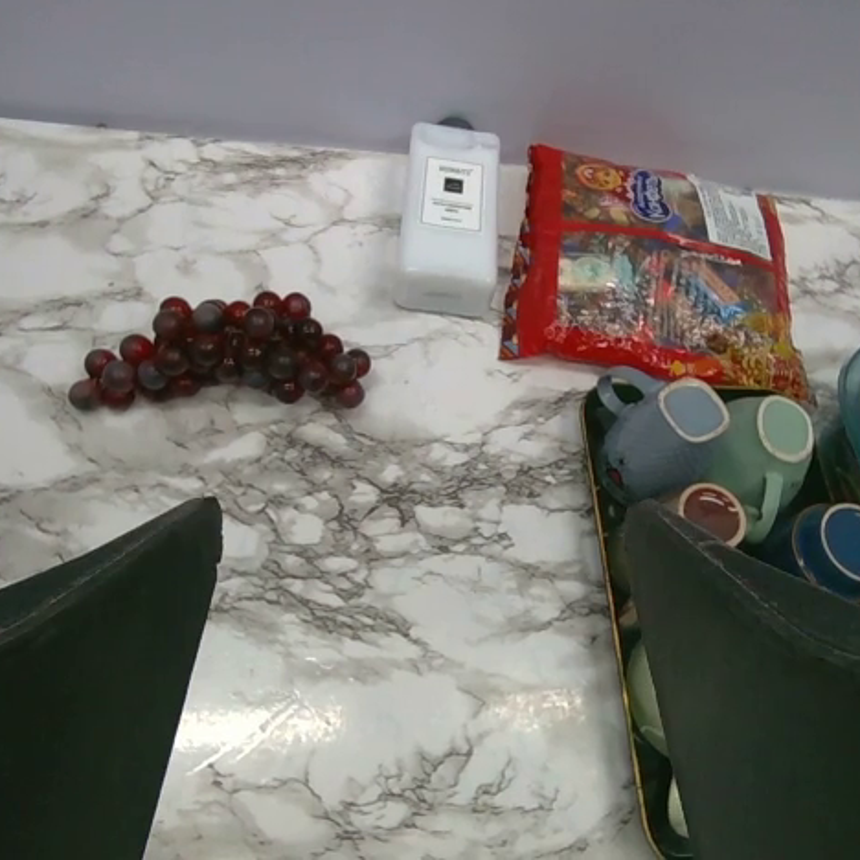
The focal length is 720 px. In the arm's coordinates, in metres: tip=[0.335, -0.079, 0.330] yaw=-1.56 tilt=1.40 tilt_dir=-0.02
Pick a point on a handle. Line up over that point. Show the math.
Handle: pixel (627, 373)
Spot straight below the gripper: (347, 724)
Offset right in the picture ≈ 0.170 m
Offset up in the picture ≈ 0.216 m
Picture right, in the arm's axes = (cos(yaw), sin(yaw)) = (cos(-1.56), sin(-1.56)) = (0.011, -1.000)
Picture up, in the arm's axes = (-sin(yaw), cos(yaw)) = (1.000, 0.011)
Move = offset right × picture right + offset up × picture up = 0.170 × (0.011, -1.000) + 0.216 × (1.000, 0.011) = (0.218, -0.168) m
Target = tip + move = (0.335, -0.079) + (0.218, -0.168) = (0.553, -0.247) m
Distance to move = √(0.218² + (-0.168)²) = 0.275 m
Lined up to begin with (within 0.02 m)? 0.275 ≥ 0.02, so no
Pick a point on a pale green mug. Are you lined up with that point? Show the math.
Pale green mug: pixel (763, 454)
Spot straight below the gripper: (347, 724)
Offset right in the picture ≈ 0.259 m
Offset up in the picture ≈ 0.161 m
Picture right, in the arm's axes = (cos(yaw), sin(yaw)) = (cos(-1.56), sin(-1.56)) = (0.011, -1.000)
Picture up, in the arm's axes = (-sin(yaw), cos(yaw)) = (1.000, 0.011)
Move = offset right × picture right + offset up × picture up = 0.259 × (0.011, -1.000) + 0.161 × (1.000, 0.011) = (0.164, -0.257) m
Target = tip + move = (0.335, -0.079) + (0.164, -0.257) = (0.499, -0.336) m
Distance to move = √(0.164² + (-0.257)²) = 0.305 m
Lined up (within 0.02 m)? 0.305 ≥ 0.02, so no
